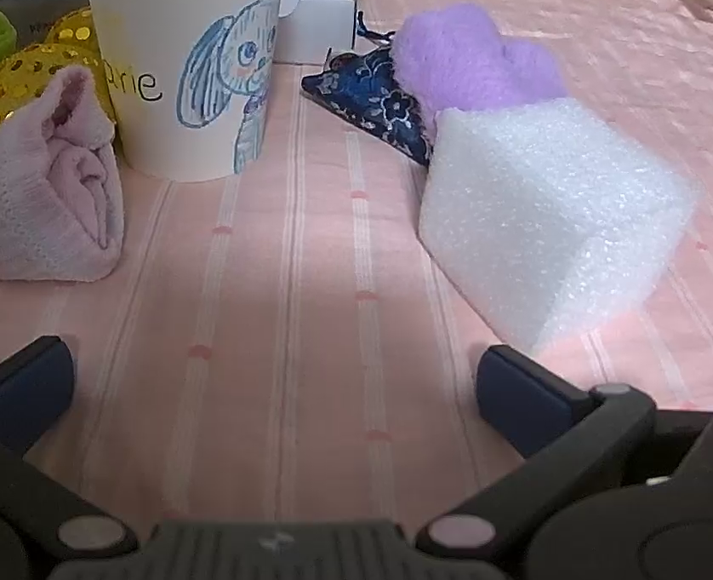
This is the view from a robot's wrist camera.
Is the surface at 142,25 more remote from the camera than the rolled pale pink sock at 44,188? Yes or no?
yes
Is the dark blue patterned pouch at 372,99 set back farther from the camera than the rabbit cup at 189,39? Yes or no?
yes
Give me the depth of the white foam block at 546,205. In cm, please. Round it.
About 14 cm.
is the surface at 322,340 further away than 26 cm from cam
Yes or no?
no
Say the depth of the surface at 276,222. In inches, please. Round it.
8 in or so.
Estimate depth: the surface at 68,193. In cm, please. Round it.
It's roughly 15 cm from the lens.
